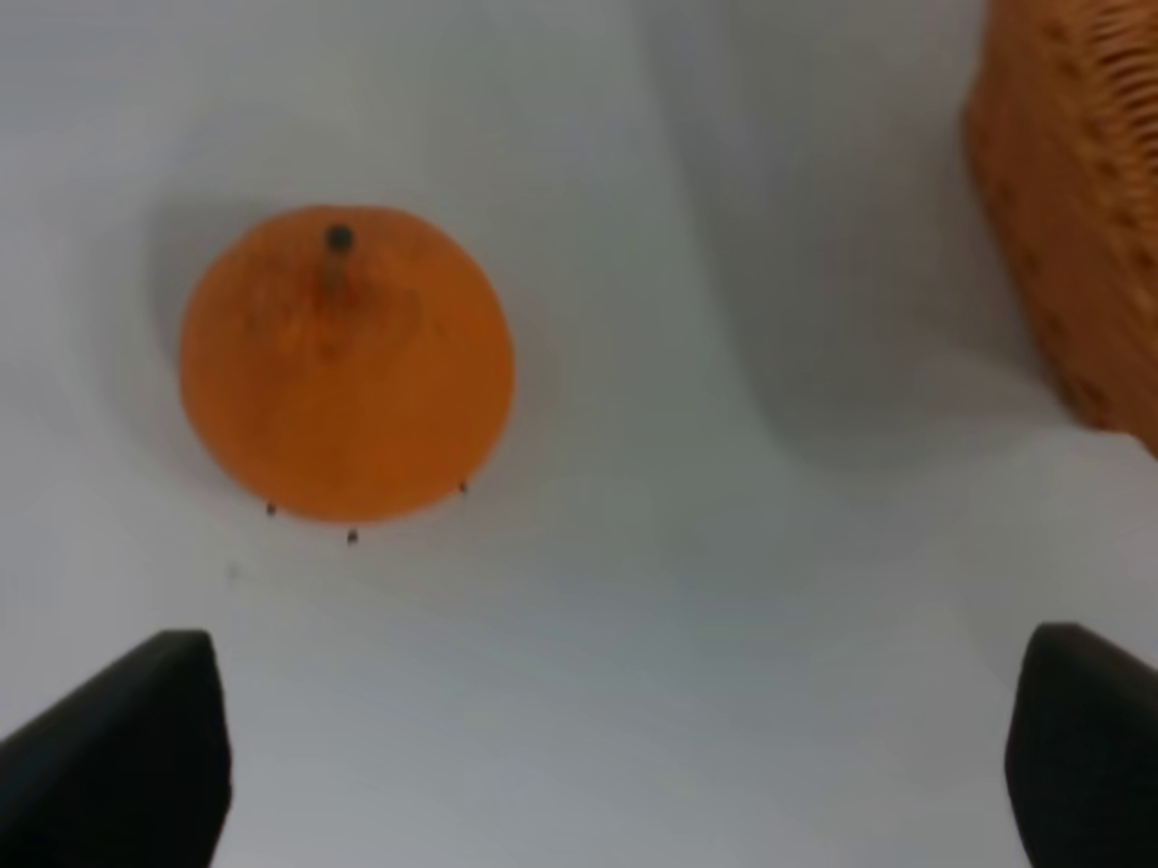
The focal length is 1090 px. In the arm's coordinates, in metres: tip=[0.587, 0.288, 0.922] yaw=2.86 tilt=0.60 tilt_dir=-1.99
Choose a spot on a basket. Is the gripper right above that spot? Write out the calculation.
Basket: at (1077, 217)
Going straight down, the gripper lands at: (537, 675)
Error right in the picture ~ 0.122 m
Error up in the picture ~ 0.105 m
Picture right, in the arm's axes = (cos(yaw), sin(yaw)) = (cos(2.86), sin(2.86)) = (-0.961, 0.278)
Picture up, in the arm's axes = (-sin(yaw), cos(yaw)) = (-0.278, -0.961)
Move = error right * picture right + error up * picture up = 0.122 * (-0.961, 0.278) + 0.105 * (-0.278, -0.961) = (-0.146, -0.067) m
New position = tip + move = (0.587, 0.288) + (-0.146, -0.067) = (0.441, 0.221) m
Distance to move = sqrt((-0.146)**2 + (-0.067)**2) = 0.161 m
Lined up (within 0.02 m)? 0.161 >= 0.02, so no
